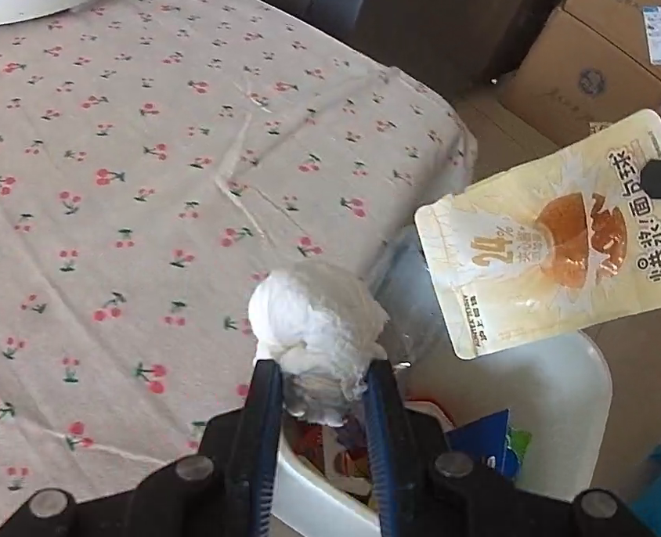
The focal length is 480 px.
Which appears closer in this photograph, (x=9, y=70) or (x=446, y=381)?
(x=9, y=70)

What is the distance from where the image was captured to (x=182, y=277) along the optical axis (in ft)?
0.768

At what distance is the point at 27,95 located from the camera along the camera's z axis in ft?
0.897

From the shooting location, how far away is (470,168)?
1.332ft

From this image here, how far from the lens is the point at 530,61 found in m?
0.974

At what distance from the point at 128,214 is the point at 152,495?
20.5 centimetres

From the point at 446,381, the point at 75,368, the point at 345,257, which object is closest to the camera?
the point at 75,368

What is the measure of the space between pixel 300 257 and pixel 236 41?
0.719ft

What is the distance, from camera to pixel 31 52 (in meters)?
0.298

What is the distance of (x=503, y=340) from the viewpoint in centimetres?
24.9

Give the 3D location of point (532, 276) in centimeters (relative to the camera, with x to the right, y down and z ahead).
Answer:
(10.5, 0.5, 23.6)

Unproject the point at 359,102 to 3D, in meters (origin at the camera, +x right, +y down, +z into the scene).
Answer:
(0.023, -0.126, 0.351)

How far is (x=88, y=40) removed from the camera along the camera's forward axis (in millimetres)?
321

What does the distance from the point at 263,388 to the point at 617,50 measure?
109.2 centimetres

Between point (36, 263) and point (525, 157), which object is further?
point (525, 157)

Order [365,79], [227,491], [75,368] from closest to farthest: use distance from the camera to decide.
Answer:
1. [227,491]
2. [75,368]
3. [365,79]

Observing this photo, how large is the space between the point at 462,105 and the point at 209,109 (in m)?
0.839

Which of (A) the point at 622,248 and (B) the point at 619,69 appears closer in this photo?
(A) the point at 622,248

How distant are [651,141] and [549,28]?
3.005 ft

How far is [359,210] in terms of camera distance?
28.8cm

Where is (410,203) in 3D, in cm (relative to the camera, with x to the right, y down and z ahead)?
(5.3, -4.3, 31.2)

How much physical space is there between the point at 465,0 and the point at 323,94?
0.489 m

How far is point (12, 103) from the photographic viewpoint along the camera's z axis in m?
0.266
